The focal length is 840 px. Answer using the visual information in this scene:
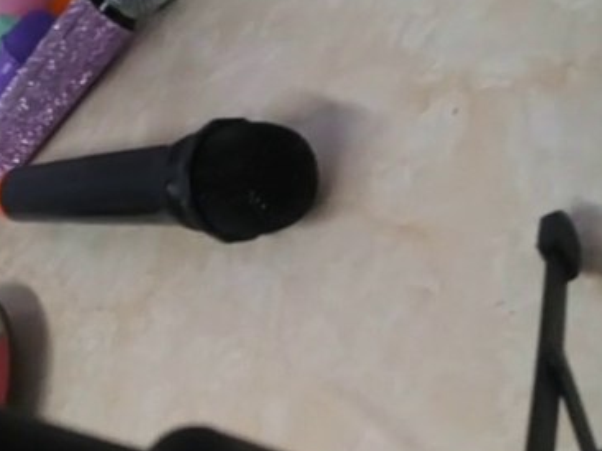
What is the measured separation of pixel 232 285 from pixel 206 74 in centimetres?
13.4

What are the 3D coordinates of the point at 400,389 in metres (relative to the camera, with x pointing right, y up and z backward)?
(0.033, -0.054, -0.272)

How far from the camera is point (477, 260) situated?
0.273m

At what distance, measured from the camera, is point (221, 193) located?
1.018ft

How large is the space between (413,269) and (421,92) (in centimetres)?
7.4

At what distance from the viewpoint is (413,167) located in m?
0.308

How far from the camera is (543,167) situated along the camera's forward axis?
270mm

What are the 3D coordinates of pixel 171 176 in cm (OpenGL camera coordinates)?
(-5.1, 1.9, -32.8)

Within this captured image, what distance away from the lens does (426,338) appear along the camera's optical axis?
274 millimetres

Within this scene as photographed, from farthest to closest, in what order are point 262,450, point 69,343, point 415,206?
point 69,343, point 415,206, point 262,450

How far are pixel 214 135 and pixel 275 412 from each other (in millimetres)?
108

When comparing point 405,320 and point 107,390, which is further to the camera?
point 107,390

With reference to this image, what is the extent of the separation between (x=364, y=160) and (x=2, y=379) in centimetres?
22.7

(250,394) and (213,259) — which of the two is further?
(213,259)

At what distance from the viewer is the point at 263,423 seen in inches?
12.02

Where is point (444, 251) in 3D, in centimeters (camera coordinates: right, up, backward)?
(4.9, -0.9, -28.3)

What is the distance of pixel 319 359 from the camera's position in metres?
0.300

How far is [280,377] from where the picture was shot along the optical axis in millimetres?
310

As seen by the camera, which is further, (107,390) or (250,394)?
(107,390)

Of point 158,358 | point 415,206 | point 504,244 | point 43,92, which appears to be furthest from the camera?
point 43,92

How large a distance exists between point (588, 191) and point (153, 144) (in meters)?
0.249

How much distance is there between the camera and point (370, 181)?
32.0 cm

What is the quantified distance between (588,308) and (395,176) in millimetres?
98
